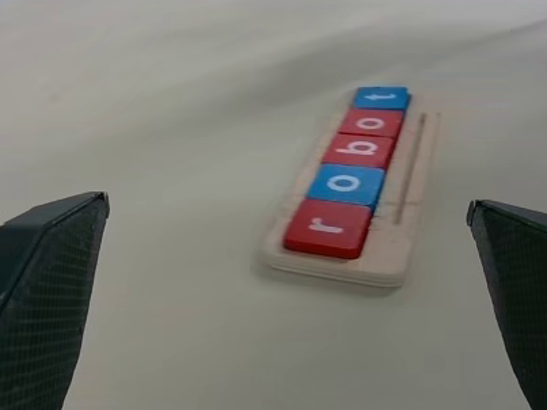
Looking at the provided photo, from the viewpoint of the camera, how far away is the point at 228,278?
0.224m

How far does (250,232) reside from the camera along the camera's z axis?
0.250m

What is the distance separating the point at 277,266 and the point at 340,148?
0.271 feet

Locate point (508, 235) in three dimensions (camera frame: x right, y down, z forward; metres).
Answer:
(0.040, 0.005, 0.093)

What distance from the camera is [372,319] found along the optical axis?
19.5 centimetres

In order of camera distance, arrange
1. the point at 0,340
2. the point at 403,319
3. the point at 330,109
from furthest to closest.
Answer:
the point at 330,109
the point at 403,319
the point at 0,340

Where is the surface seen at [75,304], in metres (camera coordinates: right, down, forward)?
(-0.031, 0.016, 0.083)

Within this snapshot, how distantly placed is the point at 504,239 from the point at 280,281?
13.2 centimetres

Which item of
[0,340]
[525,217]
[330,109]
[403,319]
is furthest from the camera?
[330,109]

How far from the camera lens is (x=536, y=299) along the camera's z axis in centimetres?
8.3

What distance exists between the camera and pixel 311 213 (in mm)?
224

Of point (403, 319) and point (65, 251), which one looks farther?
point (403, 319)

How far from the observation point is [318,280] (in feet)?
0.701

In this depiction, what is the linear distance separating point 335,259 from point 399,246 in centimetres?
2.5

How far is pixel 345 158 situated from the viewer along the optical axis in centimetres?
26.0

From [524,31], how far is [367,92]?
0.165 metres

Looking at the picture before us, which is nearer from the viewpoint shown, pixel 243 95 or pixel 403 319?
pixel 403 319

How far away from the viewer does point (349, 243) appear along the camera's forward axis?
8.05 inches

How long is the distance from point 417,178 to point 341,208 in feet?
0.149

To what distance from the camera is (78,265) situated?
8.5cm

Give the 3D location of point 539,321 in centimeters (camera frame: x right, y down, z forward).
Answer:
(4.0, 1.8, 8.2)

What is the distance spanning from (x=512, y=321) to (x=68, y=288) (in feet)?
0.238
